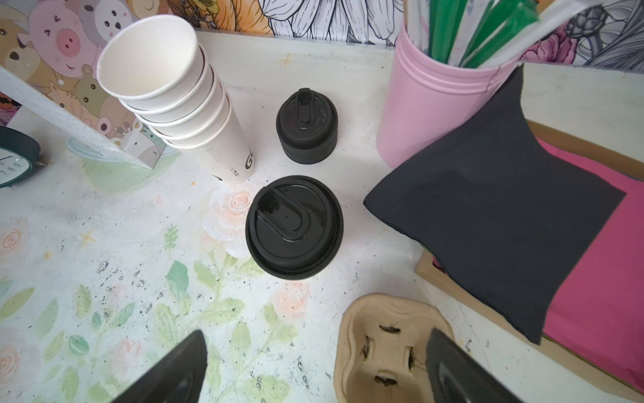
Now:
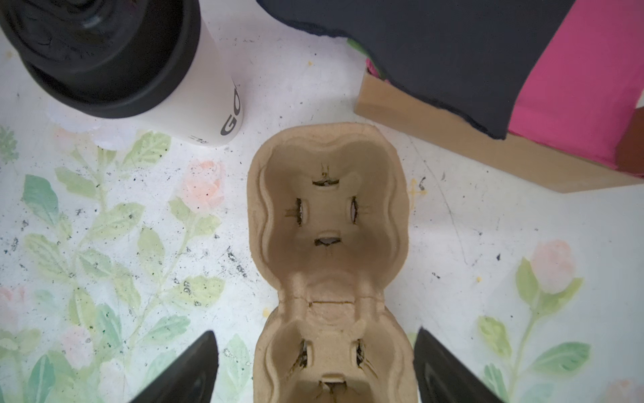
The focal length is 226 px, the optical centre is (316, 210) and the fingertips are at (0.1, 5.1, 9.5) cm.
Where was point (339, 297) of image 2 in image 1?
out of view
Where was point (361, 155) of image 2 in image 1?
[422, 322]
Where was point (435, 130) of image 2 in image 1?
[481, 309]
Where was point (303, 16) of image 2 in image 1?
[392, 219]
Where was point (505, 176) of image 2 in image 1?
[545, 360]
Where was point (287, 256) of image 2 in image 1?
[356, 388]
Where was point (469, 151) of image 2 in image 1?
[511, 330]
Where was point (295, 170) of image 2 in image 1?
[368, 314]
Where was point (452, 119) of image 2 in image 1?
[496, 311]
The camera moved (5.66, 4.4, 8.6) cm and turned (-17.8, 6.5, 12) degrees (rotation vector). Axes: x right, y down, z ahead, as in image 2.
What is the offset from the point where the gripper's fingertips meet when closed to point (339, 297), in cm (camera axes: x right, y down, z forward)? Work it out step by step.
Match in image 1: out of view, so can't triangulate
Depth by eye ≈ 15.0 cm
Right of the camera ≈ 1.5 cm
Down from the camera ≈ 5.3 cm
From the fingertips = (right, down, depth) − fingertips = (1.5, 5.3, 15.0) − (0.1, 5.1, 9.5) = (1.4, 0.2, 5.5) cm
Between the fingers? no
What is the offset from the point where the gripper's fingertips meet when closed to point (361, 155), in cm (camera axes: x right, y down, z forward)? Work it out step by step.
Match in image 1: (422, 322)
Lens distortion: small, but non-square pixels can throw off triangulation
Depth by eye ≈ 16.0 cm
Right of the camera ≈ 3.2 cm
Down from the camera ≈ -3.6 cm
From the fingertips = (right, down, depth) − fingertips = (3.2, -3.6, 16.0) − (0.1, 5.1, 9.5) = (3.1, -8.7, 6.5) cm
Between the fingers? no
